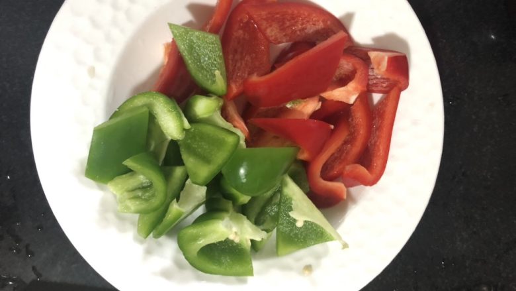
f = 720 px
Longest visible extent of the green bell pepper chunk at column 219, row 243?
a. 76 mm
b. 48 mm
=> b.
Would you mind estimating how wide the green bell pepper chunk at column 219, row 243 is?
a. 8 mm
b. 4 mm
c. 17 mm
d. 34 mm
=> d.
Measure the red bell pepper chunk at column 298, row 75 for me, longest side.
a. 61 mm
b. 138 mm
c. 91 mm
=> a.
what is distance of the red bell pepper chunk at column 298, row 75 to the camera
a. 395 mm
b. 1208 mm
c. 691 mm
d. 226 mm
=> a.
How far into the scene is the green bell pepper chunk at column 219, row 243, counting from the camera?
a. 400 mm
b. 251 mm
=> a.
